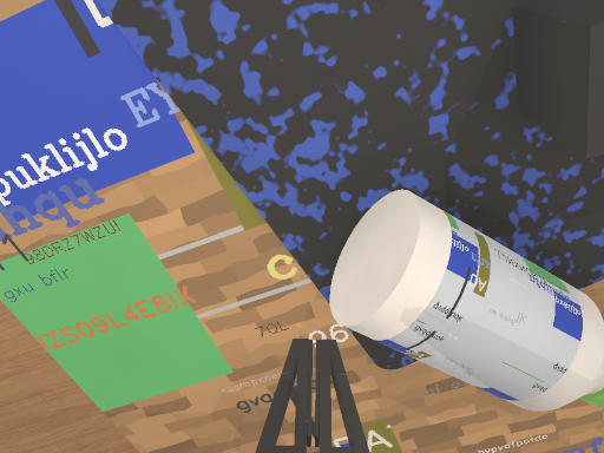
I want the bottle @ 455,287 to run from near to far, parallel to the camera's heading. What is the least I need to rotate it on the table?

Approx. 56 degrees.

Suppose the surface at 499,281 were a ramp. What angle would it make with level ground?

Approx. 53 degrees.

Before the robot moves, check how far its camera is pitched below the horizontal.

Approx. 60 degrees.

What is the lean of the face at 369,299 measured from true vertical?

Approx. 0 degrees.

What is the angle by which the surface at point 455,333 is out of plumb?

Approx. 86 degrees.

